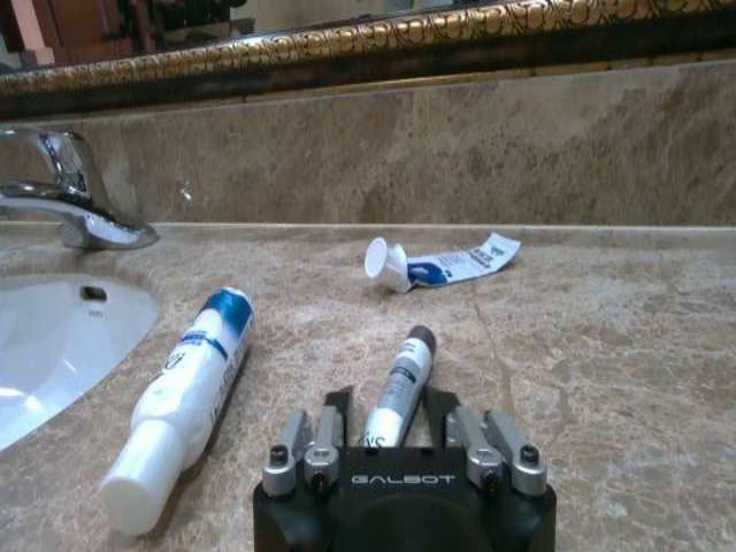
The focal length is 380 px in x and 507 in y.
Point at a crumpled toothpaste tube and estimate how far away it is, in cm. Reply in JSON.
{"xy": [443, 263], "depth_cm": 36.9}
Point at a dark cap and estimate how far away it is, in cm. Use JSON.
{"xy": [424, 336], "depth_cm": 24.9}
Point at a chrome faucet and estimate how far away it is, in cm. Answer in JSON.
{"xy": [69, 201], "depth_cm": 46.0}
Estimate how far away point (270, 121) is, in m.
0.479
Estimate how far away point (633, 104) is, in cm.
37.4
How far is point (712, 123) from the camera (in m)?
0.361
